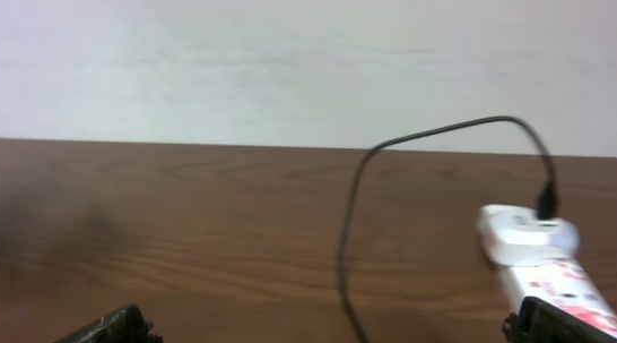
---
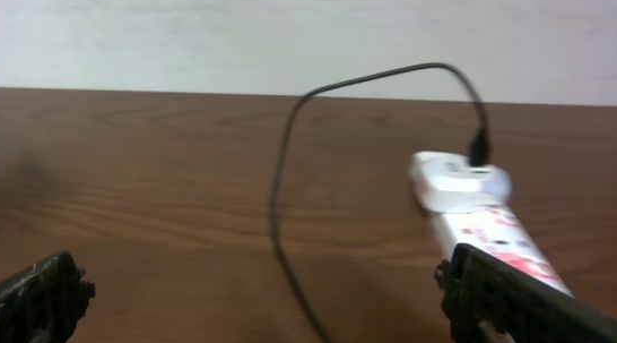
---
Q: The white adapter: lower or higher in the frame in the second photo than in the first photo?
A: Higher
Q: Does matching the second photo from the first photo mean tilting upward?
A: No
